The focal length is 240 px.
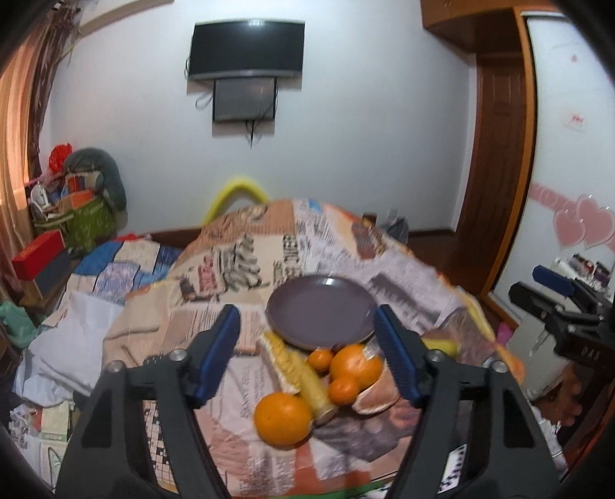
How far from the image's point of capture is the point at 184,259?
66.4 cm

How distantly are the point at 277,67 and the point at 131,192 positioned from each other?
51.11 inches

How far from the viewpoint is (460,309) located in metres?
0.428

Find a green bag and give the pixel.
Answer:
(85, 227)

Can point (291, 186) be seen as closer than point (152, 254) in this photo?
No

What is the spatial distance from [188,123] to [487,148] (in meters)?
2.457

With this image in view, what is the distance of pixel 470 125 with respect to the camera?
1695 millimetres

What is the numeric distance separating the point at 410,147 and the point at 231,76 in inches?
57.61

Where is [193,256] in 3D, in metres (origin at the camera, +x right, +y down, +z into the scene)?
(-0.344, 0.026, 0.654)

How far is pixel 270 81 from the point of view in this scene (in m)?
1.189

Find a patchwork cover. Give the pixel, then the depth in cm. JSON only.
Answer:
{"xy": [115, 269], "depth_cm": 70.8}

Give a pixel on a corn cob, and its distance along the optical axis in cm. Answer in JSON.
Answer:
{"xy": [298, 369], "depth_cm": 26.3}

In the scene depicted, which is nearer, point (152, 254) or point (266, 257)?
point (266, 257)

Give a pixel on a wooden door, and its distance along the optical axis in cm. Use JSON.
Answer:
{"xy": [496, 154], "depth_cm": 148.7}

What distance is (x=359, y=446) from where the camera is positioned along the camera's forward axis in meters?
0.184

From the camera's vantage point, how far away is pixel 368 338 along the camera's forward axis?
13.67 inches

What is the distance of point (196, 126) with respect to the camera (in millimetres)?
1264

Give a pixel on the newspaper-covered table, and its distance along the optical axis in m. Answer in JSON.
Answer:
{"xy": [238, 269], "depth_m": 0.556}

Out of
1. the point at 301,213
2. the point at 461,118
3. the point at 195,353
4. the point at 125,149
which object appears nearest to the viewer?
the point at 195,353

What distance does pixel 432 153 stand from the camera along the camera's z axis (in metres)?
1.786

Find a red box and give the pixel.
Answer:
(39, 255)

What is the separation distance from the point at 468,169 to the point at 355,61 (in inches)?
58.75

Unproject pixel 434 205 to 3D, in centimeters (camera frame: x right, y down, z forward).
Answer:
(124.7, -41.4, 207.2)
